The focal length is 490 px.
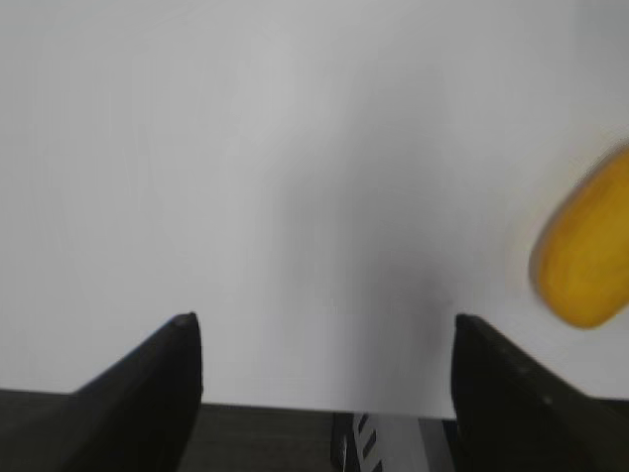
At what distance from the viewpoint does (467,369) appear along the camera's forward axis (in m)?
0.108

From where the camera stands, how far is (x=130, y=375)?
8.9 centimetres

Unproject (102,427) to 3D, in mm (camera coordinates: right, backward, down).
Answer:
(-31, -74, 28)

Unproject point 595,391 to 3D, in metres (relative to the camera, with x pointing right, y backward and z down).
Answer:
(0.141, -0.248, 0.078)

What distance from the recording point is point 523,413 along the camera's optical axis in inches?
3.25

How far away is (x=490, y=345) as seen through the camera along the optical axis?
9.9 centimetres

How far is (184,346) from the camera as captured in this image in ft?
0.348

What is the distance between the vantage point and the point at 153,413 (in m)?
0.092

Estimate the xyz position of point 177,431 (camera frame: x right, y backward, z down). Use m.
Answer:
(-0.029, -0.105, 0.041)

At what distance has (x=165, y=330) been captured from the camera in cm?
10.7

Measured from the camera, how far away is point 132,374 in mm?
90

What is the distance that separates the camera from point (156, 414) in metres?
0.094
